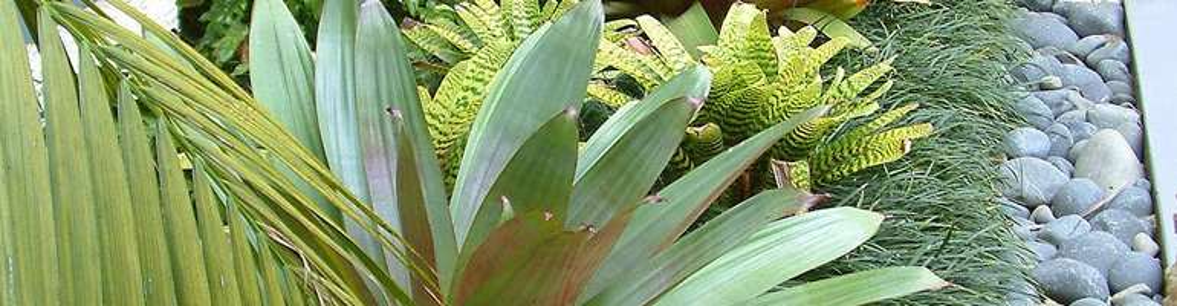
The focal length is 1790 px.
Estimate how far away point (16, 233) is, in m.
1.76
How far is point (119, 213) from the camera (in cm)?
180.5
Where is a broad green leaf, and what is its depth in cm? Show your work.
Pixel: (688, 201)
Endpoints: (593, 280), (826, 106)
Size in the image = sqrt((826 - 593)**2 + (280 - 106)**2) = 291 px
Real size ~ 44.0 cm
Distance from the camera = focal length * real size / size in the image = 1790 * 44.0 / 291 = 270.7 cm
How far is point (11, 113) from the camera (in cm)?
177.7
